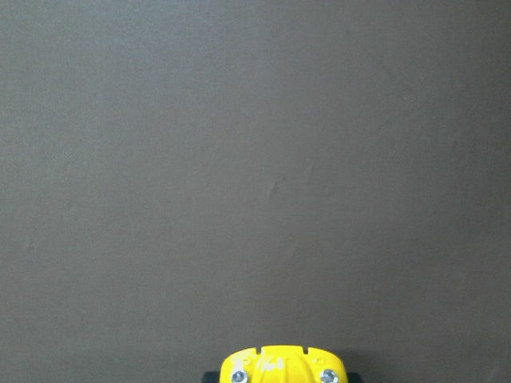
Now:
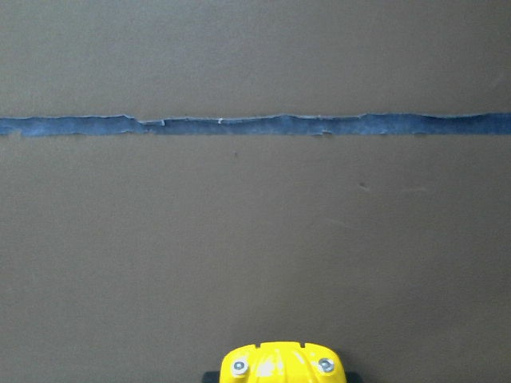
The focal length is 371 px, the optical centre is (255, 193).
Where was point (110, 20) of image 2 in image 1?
[118, 304]
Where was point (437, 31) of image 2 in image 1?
[434, 321]
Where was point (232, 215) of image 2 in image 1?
out of view
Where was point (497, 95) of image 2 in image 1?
out of view
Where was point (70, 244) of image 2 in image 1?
out of view
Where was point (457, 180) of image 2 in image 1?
out of view
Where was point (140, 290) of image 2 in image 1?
out of view
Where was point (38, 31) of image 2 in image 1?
[47, 313]
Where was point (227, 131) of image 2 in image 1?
out of view
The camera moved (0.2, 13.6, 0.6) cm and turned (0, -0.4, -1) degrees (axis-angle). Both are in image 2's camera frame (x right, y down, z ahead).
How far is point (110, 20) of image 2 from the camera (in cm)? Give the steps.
Match in image 1: (118, 304)
Lens distortion: small
With the camera's turn undone = (118, 304) rotated by (0, 0.4, 1) degrees = (119, 301)
Parallax in y = 301 - 20 = 281 px
Pixels from centre = 301 - 193 = 108 px
Depth = (focal length * move down - pixels from centre * move ahead) / parallax = (371 * 13.6 - 108 * 0.6) / 281 = (5045.6 - 64.8) / 281 = 4980.8 / 281 = 17.7 cm
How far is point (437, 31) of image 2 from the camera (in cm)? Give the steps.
Match in image 1: (434, 321)
Lens distortion: small
With the camera's turn undone = (434, 321) rotated by (0, 0.4, 1) degrees = (435, 325)
Parallax in y = 325 - 31 = 294 px
Pixels from centre = 325 - 193 = 132 px
Depth = (focal length * move down - pixels from centre * move ahead) / parallax = (371 * 13.6 - 132 * 0.6) / 294 = (5045.6 - 79.2) / 294 = 4966.4 / 294 = 16.9 cm
